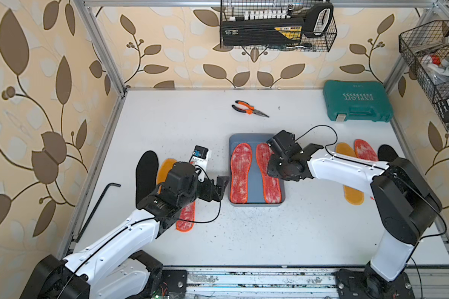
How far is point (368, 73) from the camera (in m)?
1.203
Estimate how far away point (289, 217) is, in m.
0.882
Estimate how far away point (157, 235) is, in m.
0.586
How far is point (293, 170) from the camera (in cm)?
68.8
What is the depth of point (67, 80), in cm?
91.3
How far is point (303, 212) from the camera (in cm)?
89.1
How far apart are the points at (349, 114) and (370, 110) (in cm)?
9.3
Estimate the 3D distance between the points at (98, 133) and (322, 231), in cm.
90.5
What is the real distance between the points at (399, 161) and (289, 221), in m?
0.451
